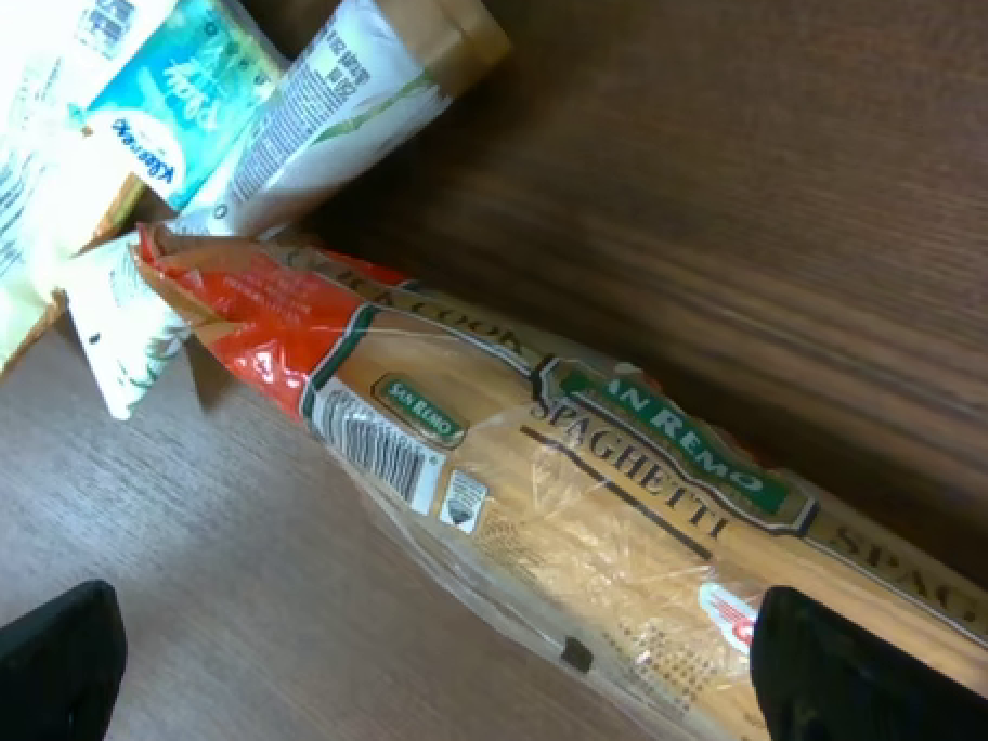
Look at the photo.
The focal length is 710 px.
**From the tips of the fingers, how far forward along the approach axis is the packet at [579, 508]?
(1) 2.7 centimeters (2) 4.3 centimeters (3) 6.9 centimeters (4) 11.0 centimeters**
3

